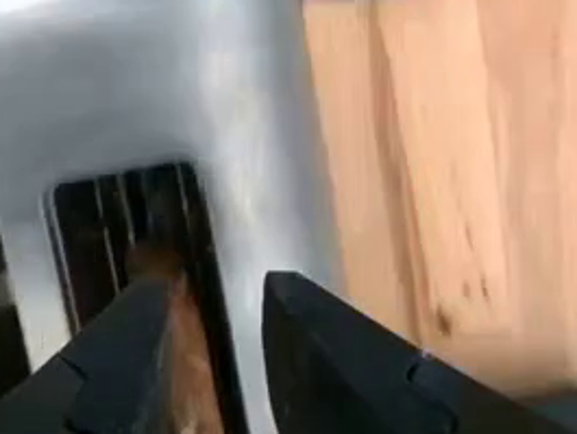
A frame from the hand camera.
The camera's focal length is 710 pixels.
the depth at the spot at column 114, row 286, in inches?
5.8 in from the camera.
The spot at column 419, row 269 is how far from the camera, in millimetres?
Estimated at 359 mm.
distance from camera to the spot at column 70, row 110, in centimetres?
Close to 13.8 cm.
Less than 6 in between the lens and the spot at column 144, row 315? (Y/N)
Y
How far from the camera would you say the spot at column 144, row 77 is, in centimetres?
The camera is 14.1 cm from the spot at column 144, row 77.
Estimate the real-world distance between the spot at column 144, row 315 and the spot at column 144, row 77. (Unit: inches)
I get 2.8 in.
